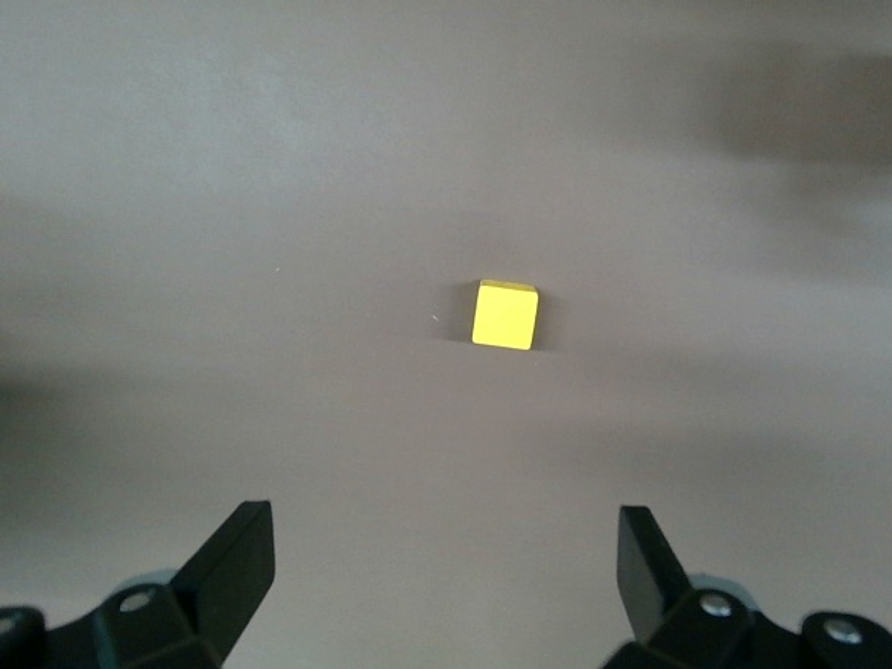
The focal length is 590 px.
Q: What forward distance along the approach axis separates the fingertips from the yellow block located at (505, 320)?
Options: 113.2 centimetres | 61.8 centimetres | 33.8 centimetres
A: 33.8 centimetres
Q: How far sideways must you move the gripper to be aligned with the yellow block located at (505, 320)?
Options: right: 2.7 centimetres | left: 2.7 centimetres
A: right: 2.7 centimetres
